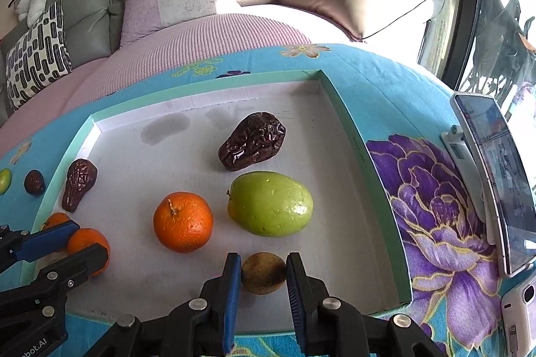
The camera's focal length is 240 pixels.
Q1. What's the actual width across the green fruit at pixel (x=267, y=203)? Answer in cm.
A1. Best guess: 4.9 cm.

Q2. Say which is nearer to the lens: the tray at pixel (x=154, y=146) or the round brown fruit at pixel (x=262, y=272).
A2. Going with the round brown fruit.

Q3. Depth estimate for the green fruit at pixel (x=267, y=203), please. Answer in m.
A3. 0.126 m.

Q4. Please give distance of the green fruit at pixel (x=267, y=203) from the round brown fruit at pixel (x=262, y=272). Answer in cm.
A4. It's about 3.7 cm.

